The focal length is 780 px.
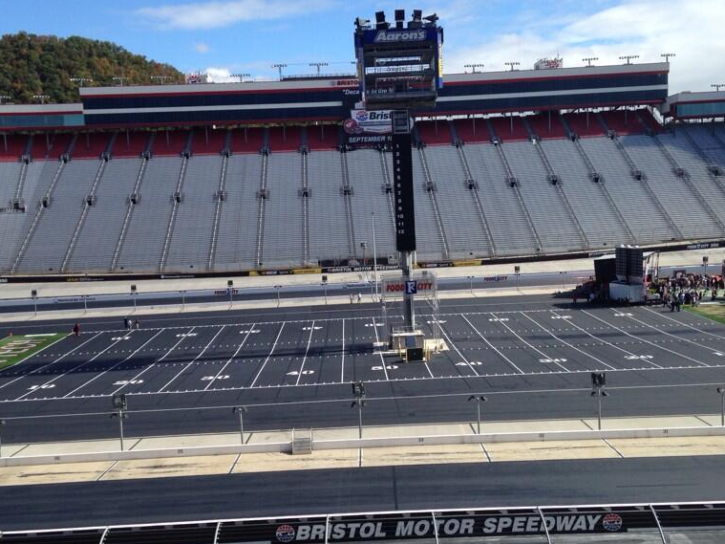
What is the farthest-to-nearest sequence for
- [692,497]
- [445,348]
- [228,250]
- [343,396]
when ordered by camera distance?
[228,250] > [445,348] > [343,396] > [692,497]

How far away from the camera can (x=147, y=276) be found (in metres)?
68.6

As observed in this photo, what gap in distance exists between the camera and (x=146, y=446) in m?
23.9

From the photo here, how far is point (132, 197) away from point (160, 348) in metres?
37.5

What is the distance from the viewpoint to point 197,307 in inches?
2289

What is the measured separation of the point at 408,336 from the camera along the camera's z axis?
121 ft

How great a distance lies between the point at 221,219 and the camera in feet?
245

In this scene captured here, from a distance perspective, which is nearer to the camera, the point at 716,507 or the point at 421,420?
the point at 716,507

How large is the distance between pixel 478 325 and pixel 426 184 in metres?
34.3

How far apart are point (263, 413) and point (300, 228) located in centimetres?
4654

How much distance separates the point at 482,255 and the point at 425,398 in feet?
140

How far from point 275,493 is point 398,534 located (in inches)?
292

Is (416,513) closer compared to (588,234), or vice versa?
(416,513)

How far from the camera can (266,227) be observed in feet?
242

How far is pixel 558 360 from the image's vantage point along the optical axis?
115 feet

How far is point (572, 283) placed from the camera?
5983cm

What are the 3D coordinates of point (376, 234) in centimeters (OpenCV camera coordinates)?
(132, -342, 7239)

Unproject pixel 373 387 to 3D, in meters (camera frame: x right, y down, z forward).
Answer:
(0.43, 4.69, 31.52)

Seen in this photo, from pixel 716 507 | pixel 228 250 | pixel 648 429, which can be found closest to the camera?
pixel 716 507

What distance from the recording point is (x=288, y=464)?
845 inches

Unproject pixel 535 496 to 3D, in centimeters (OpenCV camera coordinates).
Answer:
(401, 521, 1793)

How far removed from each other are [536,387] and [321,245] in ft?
143
